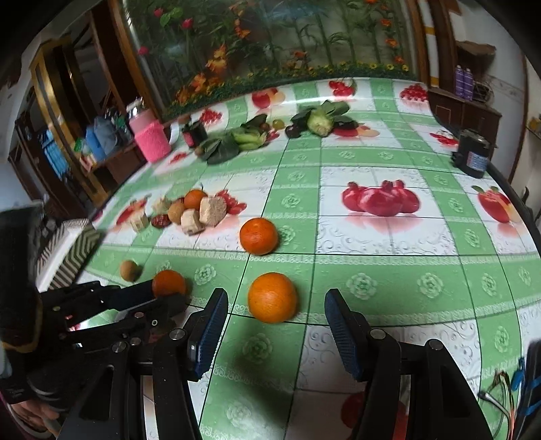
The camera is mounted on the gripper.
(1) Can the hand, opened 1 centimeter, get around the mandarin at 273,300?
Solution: no
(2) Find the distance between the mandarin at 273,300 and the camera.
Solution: I'd say 12.3 centimeters.
